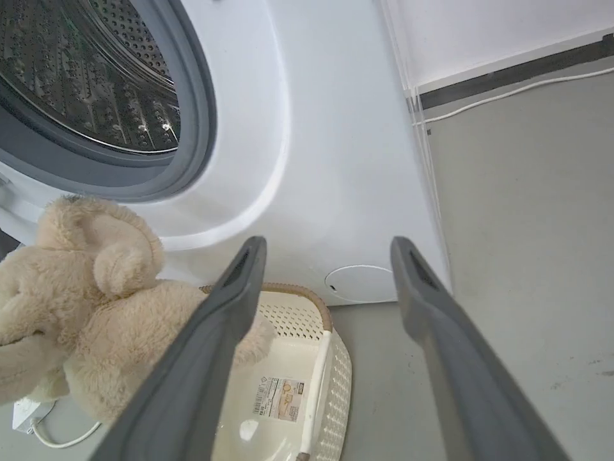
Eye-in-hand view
* **the spot at 244,116 camera distance:** 28cm
* **depth of the spot at 76,433:** 63cm
* **farther from viewpoint the spot at 140,251 vs the spot at 559,347:** The spot at 559,347
* **the spot at 19,158 camera range:** 37cm
* **measured depth of the spot at 499,175:** 57cm
